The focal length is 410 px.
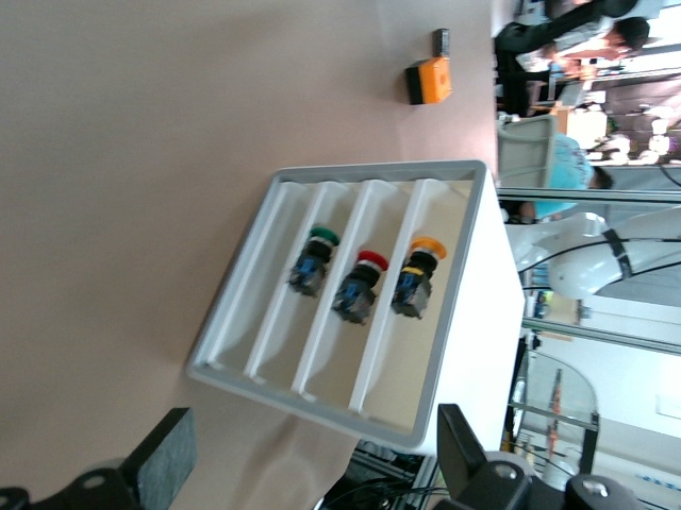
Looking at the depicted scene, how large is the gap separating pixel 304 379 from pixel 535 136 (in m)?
1.904

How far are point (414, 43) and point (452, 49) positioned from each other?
236 mm

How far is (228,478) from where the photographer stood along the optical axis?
21.72 inches

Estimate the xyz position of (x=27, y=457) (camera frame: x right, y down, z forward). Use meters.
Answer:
(-0.271, 0.169, 0.350)

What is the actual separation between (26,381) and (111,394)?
79mm

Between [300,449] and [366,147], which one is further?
[366,147]

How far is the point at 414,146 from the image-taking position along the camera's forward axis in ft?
3.044

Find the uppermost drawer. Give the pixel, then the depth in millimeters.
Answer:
[451,320], 351 millimeters

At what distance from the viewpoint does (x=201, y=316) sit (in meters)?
0.486

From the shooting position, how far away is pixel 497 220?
0.447 metres

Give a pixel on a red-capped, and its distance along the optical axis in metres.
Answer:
(361,285), 0.440 metres

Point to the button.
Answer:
(417, 272)

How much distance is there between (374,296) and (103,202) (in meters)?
0.282

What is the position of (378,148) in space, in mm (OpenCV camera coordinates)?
(66, -214, 790)

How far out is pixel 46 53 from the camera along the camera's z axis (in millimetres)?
330

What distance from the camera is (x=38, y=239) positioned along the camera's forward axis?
339mm

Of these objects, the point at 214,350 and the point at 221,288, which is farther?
the point at 221,288

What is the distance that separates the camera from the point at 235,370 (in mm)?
463

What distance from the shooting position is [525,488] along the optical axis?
0.324ft

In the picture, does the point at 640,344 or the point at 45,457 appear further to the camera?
the point at 640,344
